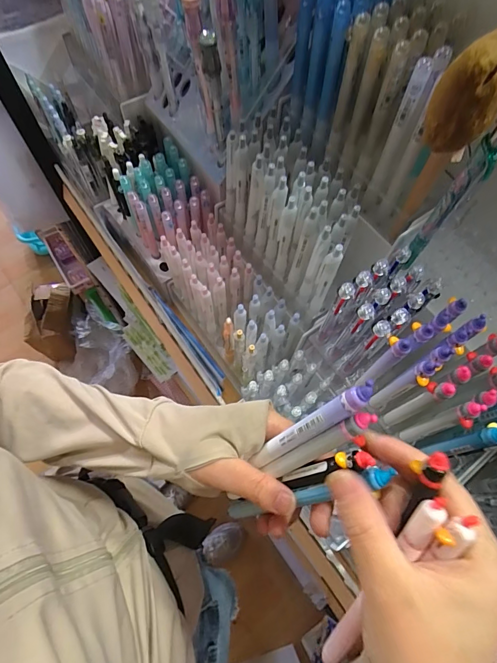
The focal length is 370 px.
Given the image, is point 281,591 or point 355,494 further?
point 281,591

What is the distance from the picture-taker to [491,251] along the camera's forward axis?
28.9 cm

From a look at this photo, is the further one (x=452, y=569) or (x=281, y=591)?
(x=281, y=591)

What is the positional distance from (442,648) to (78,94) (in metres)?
0.669

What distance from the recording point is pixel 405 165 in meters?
0.278

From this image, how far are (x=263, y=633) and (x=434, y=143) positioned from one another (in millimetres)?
1399

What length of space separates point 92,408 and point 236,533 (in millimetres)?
1086

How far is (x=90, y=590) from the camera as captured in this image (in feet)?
0.711

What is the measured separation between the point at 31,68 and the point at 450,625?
65.0 cm

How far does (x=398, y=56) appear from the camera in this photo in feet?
0.753

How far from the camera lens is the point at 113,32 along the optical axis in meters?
0.363

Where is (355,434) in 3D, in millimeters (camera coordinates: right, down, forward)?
(54, 52, 185)

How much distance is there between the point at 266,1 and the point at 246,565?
1.385 metres

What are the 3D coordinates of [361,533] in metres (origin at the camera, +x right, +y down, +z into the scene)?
(0.051, 0.092, 0.166)

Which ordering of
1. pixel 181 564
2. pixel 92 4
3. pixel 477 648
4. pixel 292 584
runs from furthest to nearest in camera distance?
pixel 292 584 → pixel 181 564 → pixel 92 4 → pixel 477 648

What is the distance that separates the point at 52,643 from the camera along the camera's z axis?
147 mm

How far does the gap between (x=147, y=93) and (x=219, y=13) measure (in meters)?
0.182

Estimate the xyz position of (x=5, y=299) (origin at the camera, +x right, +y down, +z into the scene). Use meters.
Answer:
(-0.986, -0.129, 1.486)

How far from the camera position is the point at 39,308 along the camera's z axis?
1267 millimetres

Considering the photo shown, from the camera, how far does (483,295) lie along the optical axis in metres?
0.273

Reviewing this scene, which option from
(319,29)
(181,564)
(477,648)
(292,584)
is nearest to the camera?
(477,648)

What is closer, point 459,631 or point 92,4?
point 459,631

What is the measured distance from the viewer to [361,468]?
185 mm
